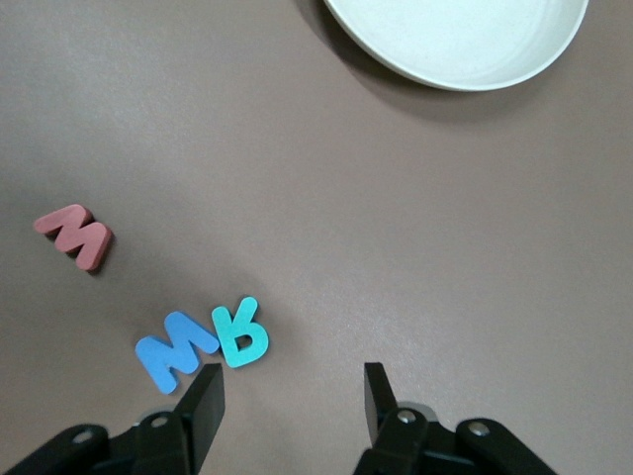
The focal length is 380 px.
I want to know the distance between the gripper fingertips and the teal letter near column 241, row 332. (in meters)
0.057 meters, roughly.
